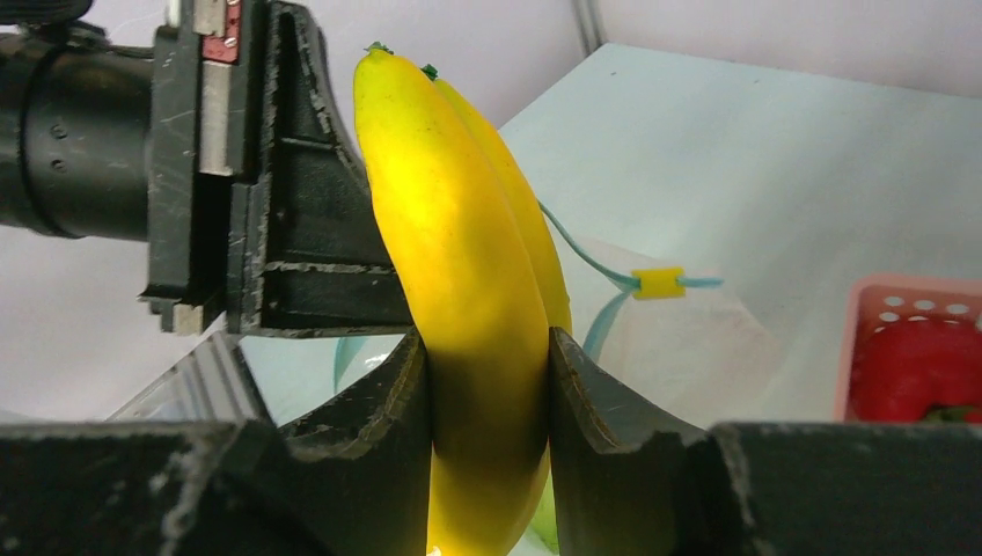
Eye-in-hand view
**Question:** Relative to the pink basket at (891, 298), is the gripper on the left side? Yes or no?
**Answer:** Yes

**Question:** Would getting the pink basket at (891, 298) to the yellow banana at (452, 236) involve moving it closer to the camera or farther from the camera?
**Answer:** closer

**Question:** Horizontally, relative to the pink basket at (891, 298), is the yellow banana left or right in the picture?
**Answer:** left

